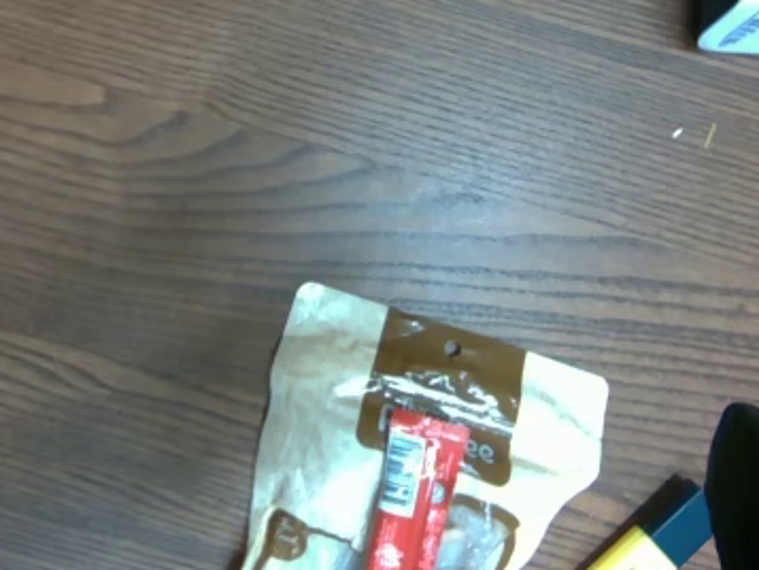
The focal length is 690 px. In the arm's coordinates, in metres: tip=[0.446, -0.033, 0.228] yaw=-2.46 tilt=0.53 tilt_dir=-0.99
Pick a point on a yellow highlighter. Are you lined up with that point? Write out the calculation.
Yellow highlighter: pixel (653, 549)
Where the gripper would land: (299, 308)
Gap right in the image ≈ 0.163 m
Gap up in the image ≈ -0.107 m
Image right, in the arm's axes = (cos(yaw), sin(yaw)) = (cos(-2.46), sin(-2.46)) = (-0.777, -0.630)
Image up, in the arm's axes = (-sin(yaw), cos(yaw)) = (0.630, -0.777)
Move = gap right × image right + gap up × image up = 0.163 × (-0.777, -0.630) + (-0.107) × (0.630, -0.777) = (-0.194, -0.020) m
Goal = tip + move = (0.446, -0.033) + (-0.194, -0.020) = (0.252, -0.053) m
Length of the move = √((-0.194)² + (-0.020)²) = 0.195 m
Lined up (within 0.02 m)? 0.195 ≥ 0.02, so no
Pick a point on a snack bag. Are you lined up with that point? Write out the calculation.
Snack bag: pixel (370, 360)
Where the gripper would land: (299, 308)
Gap right in the image ≈ 0.033 m
Gap up in the image ≈ -0.023 m
Image right, in the arm's axes = (cos(yaw), sin(yaw)) = (cos(-2.46), sin(-2.46)) = (-0.777, -0.630)
Image up, in the arm's axes = (-sin(yaw), cos(yaw)) = (0.630, -0.777)
Move = gap right × image right + gap up × image up = 0.033 × (-0.777, -0.630) + (-0.023) × (0.630, -0.777) = (-0.040, -0.003) m
Goal = tip + move = (0.446, -0.033) + (-0.040, -0.003) = (0.406, -0.036) m
Length of the move = √((-0.040)² + (-0.003)²) = 0.040 m
Lined up (within 0.02 m)? 0.040 ≥ 0.02, so no
